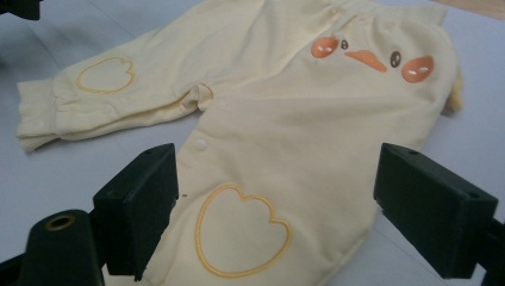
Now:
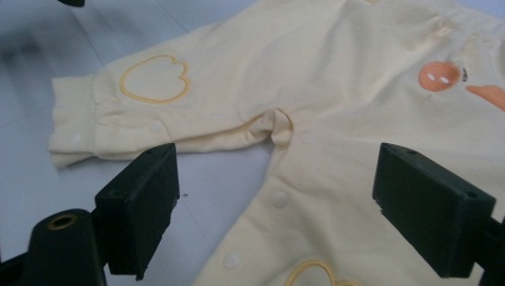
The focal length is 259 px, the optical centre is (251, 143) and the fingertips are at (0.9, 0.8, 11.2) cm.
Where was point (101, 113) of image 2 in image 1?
[60, 103]
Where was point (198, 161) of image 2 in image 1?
[143, 133]
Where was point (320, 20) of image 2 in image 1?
[244, 18]
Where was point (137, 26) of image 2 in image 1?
[92, 38]
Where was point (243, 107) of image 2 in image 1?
[177, 87]
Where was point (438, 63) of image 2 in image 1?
[326, 38]
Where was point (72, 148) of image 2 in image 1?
[37, 131]
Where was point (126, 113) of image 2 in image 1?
[82, 101]
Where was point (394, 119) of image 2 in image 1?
[292, 81]
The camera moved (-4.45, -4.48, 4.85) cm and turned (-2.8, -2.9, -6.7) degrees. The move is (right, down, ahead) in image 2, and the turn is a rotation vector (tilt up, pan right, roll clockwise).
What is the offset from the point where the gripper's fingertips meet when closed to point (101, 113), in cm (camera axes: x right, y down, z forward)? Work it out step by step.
Match in image 1: (60, 103)
Lens distortion: small
With the camera's turn undone = (60, 103) rotated by (2.8, 2.9, 6.7) degrees = (84, 71)
Shift in y = 71 - 113 = -42 px
Pixels from centre = 71 - 143 = -72 px
Depth = (focal length * move down - pixels from centre * move ahead) / shift = (259 * (-4.48) - (-72) * 4.85) / (-42) = (-1160.32 - (-349.2)) / (-42) = -811.12 / (-42) = 19.3 cm
Right of the camera = (x - centre x) * depth / focal length = (101 - 251) * 19.3 / 259 = -11.2 cm
Down from the camera = (y - centre y) * depth / focal length = (113 - 143) * 19.3 / 259 = -2.2 cm
From the fingertips = (right, down, depth) - fingertips = (-11.2, -2.2, 19.3) - (0.9, 0.8, 11.2) = (-12.1, -3.0, 8.1) cm
Would the fingertips close on that exact spot? no
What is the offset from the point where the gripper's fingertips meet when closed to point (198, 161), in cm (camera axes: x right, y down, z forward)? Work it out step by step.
Match in image 1: (143, 133)
Lens distortion: small
With the camera's turn undone = (143, 133) rotated by (2.8, 2.9, 6.7) degrees = (160, 109)
Shift in y = 109 - 161 = -52 px
Pixels from centre = 109 - 143 = -34 px
Depth = (focal length * move down - pixels from centre * move ahead) / shift = (259 * (-4.48) - (-34) * 4.85) / (-52) = (-1160.32 - (-164.9)) / (-52) = -995.42 / (-52) = 19.1 cm
Right of the camera = (x - centre x) * depth / focal length = (198 - 251) * 19.1 / 259 = -3.9 cm
Down from the camera = (y - centre y) * depth / focal length = (161 - 143) * 19.1 / 259 = 1.3 cm
From the fingertips = (right, down, depth) - fingertips = (-3.9, 1.3, 19.1) - (0.9, 0.8, 11.2) = (-4.8, 0.5, 7.9) cm
Would the fingertips close on that exact spot? no
